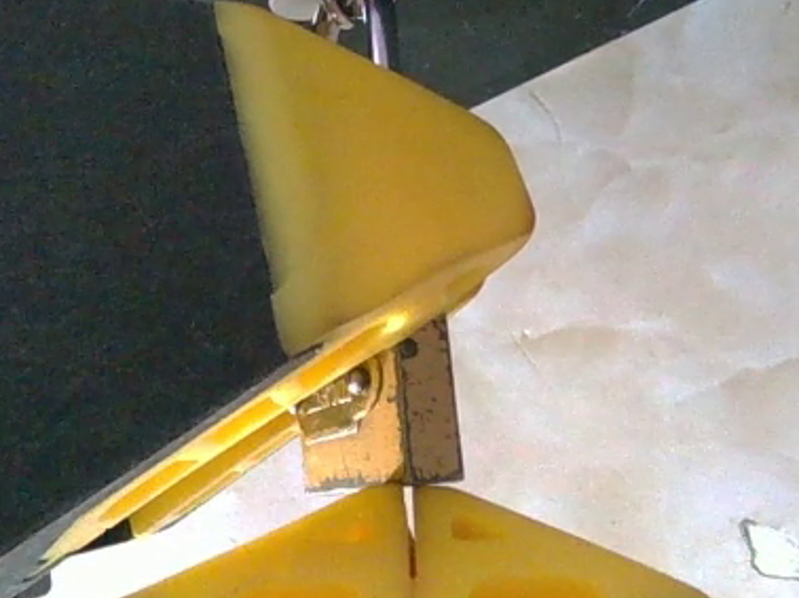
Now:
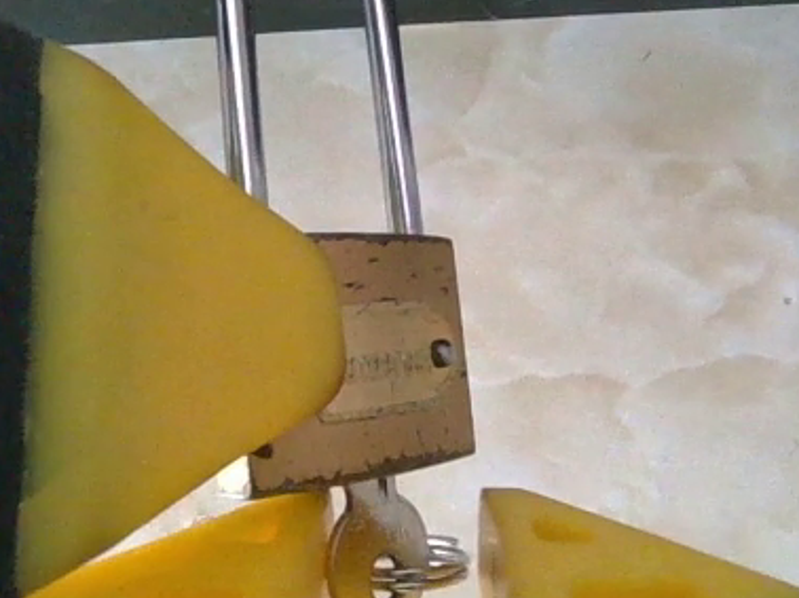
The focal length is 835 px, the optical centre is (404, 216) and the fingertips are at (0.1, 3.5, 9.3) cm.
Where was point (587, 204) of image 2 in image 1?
[761, 179]
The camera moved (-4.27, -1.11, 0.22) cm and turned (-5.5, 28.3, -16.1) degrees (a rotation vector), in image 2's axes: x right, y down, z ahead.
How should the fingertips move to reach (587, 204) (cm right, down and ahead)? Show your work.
Same point in image 1: (761, 179)
Lens distortion: small
Without the rotation = (761, 179) rotated by (5.5, -28.3, 16.1) degrees = (342, 141)
Parallax in x = 342 − 587 = -245 px
Pixels from centre = 342 − 404 = -62 px
Depth = (focal length × move right − pixels from centre × move ahead) / parallax = (835 × (-4.27) − (-62) × 0.22) / (-245) = (-3565.45 − (-13.64)) / (-245) = -3551.81 / (-245) = 14.5 cm
Right of the camera = (x − centre x) × depth / focal length = (587 − 404) × 14.5 / 835 = 3.2 cm
Down from the camera = (y − centre y) × depth / focal length = (204 − 216) × 14.5 / 835 = -0.2 cm
Offset = (right, down, depth) − fingertips = (3.2, -0.2, 14.5) − (0.1, 3.5, 9.3) = (3.1, -3.7, 5.2) cm
Between the fingers? no
